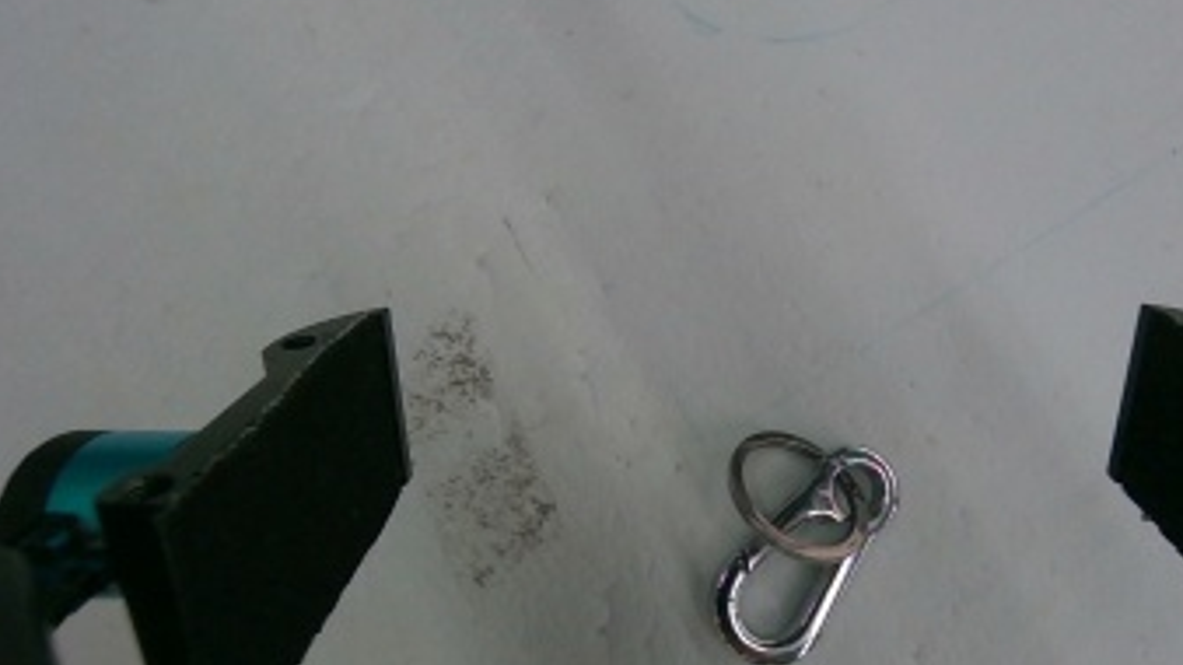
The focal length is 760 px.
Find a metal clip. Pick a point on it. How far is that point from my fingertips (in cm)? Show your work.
Where the fingertips would meet: at (735, 351), depth ≈ 11.2 cm
Metal clip: at (859, 509), depth ≈ 15.4 cm
Ahead = object depth - fingertip depth = 15.4 - 11.2 = 4.2 cm
Right of the fingertips ≈ 2.9 cm
Down from the fingertips ≈ 3.5 cm
Straight-line distance = √(ahead² + right² + down²) = √(4.2² + 2.9² + 3.5²) = 6.2 cm
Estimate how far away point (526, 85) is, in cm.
18.1
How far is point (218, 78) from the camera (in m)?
0.172
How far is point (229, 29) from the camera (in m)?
0.176
